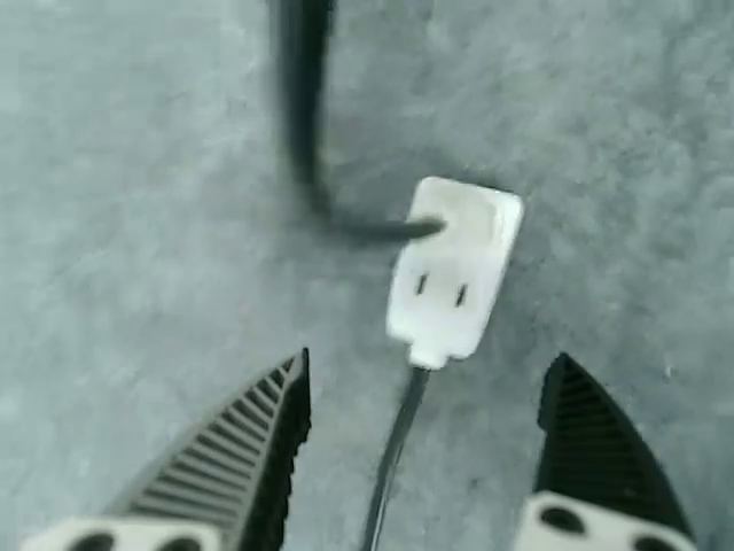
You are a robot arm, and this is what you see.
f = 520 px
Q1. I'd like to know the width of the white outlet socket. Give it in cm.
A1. The breadth of the white outlet socket is about 3.1 cm.

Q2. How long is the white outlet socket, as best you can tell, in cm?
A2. Measured end to end, the white outlet socket is approximately 5.7 cm.

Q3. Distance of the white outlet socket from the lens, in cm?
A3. The white outlet socket has a depth from the camera of 14.9 cm.

